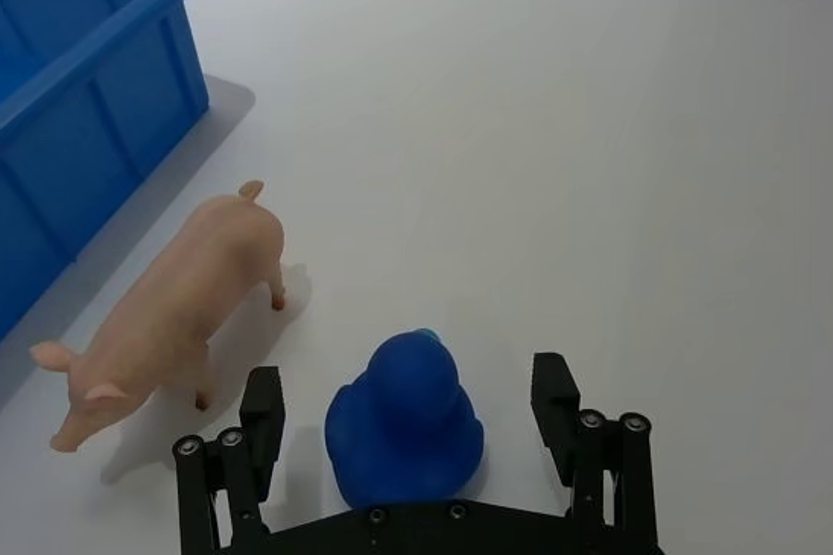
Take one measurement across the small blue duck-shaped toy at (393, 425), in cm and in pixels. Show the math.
True size ≈ 4.4 cm
Edges: (325, 446), (470, 402)
Size in the image = √((470 - 325)² + (446 - 402)²) = 152 px
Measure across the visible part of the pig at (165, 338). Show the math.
True size ≈ 8.6 cm
Edges: (57, 430), (283, 238)
Size in the image = √((283 - 57)² + (430 - 238)²) = 297 px
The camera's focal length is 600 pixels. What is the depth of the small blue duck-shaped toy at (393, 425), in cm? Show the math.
Distance = focal length · true size / size in the image = 600 · 4.4 / 152 = 17.4 cm
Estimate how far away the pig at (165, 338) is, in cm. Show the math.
Distance = focal length · true size / size in the image = 600 · 8.6 / 297 = 17.4 cm
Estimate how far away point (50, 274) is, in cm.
23.0
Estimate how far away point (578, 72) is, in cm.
32.0
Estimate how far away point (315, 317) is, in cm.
22.3
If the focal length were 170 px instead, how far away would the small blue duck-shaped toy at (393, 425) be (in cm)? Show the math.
Distance = focal length · true size / size in the image = 170 · 4.4 / 152 = 4.9 cm
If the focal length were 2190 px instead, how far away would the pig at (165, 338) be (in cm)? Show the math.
Distance = focal length · true size / size in the image = 2190 · 8.6 / 297 = 63.4 cm
